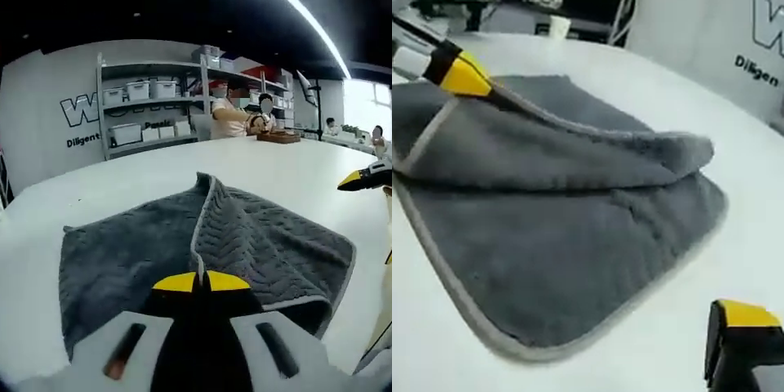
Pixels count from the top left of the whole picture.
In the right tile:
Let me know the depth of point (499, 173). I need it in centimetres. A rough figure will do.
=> About 23 centimetres
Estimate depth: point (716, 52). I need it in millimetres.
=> About 2350 millimetres
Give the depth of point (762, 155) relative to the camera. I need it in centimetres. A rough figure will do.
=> About 60 centimetres
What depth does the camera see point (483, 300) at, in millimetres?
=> About 152 millimetres
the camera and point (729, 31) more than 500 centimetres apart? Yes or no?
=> No
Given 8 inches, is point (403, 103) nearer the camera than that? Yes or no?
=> No
